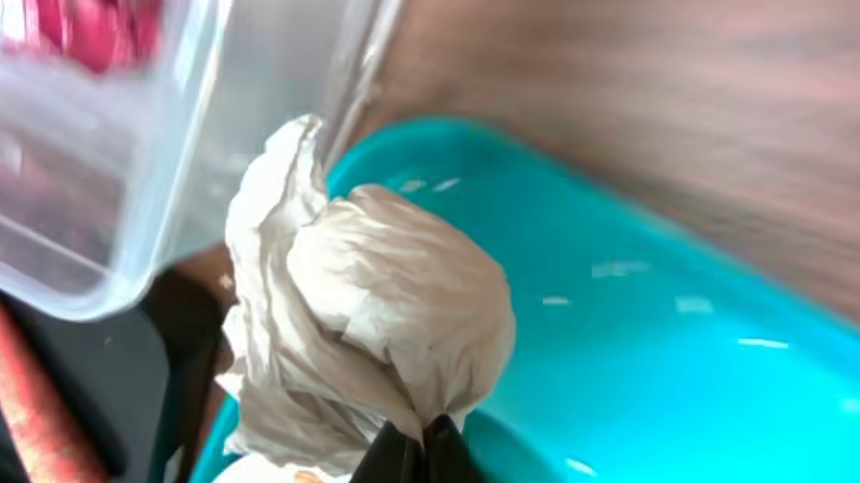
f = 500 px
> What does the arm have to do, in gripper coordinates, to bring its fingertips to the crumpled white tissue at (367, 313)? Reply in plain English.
The fingertips will meet the crumpled white tissue at (367, 313) after a gripper-frame move of 0.4 in to the left, 0.8 in up and 0.4 in forward.
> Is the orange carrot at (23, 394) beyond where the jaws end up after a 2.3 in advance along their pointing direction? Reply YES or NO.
YES.
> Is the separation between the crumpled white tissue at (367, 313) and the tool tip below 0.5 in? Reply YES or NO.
NO.
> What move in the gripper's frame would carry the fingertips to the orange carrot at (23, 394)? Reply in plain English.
Measured from the fingertips in the gripper's own frame, the orange carrot at (23, 394) lies 7.8 in to the left, 3.8 in down and 4.7 in forward.
